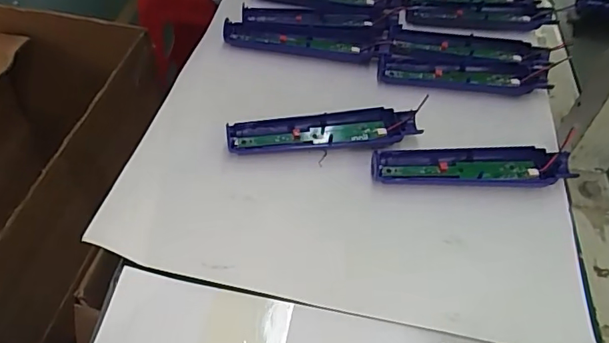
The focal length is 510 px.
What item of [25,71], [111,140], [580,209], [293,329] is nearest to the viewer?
[293,329]

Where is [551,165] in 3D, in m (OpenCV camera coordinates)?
(0.215, -0.005, 0.442)

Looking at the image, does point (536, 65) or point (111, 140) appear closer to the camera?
point (536, 65)

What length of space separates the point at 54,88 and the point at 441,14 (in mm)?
859

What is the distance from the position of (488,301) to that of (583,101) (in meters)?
0.21

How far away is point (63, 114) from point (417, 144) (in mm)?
969

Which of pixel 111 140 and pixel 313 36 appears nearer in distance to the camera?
pixel 313 36

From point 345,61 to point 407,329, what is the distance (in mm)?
292

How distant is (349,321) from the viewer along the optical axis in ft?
1.16

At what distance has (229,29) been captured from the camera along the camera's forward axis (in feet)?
1.67

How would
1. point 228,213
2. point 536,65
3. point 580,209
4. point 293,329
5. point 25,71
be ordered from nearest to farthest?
point 293,329 < point 228,213 < point 580,209 < point 536,65 < point 25,71

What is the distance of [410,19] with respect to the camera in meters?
0.59

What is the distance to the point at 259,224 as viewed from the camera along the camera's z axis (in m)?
0.39

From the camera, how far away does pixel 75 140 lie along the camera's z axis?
2.509 feet

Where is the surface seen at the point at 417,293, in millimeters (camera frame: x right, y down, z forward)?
(82, 89, 368)

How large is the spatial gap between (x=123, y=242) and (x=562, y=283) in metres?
0.32

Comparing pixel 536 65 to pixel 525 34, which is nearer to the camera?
pixel 536 65

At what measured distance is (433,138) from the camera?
0.48 metres

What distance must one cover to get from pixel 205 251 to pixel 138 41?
2.219 feet

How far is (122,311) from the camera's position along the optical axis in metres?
0.34

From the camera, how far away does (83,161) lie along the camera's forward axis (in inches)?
29.29

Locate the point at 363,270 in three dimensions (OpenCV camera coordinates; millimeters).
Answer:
(44, 74, 375)

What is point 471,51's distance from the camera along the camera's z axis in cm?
55.5
